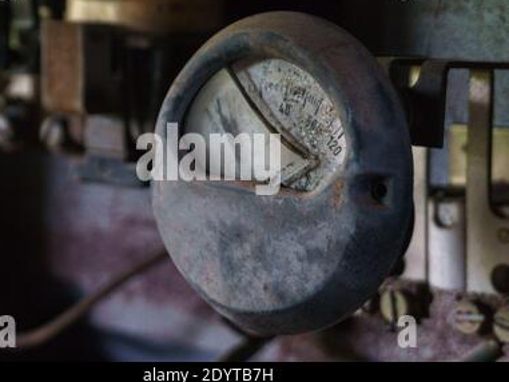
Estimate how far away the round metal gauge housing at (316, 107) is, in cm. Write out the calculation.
Edge pixels: (282, 11), (282, 334)
Actual size ≈ 10.0 cm
Apparent size = 334 − 11 = 323 px
Focal length ≈ 1350 px
Depth = focal length × actual size ÷ apparent size = 1350 × 10.0 ÷ 323 = 41.8 cm
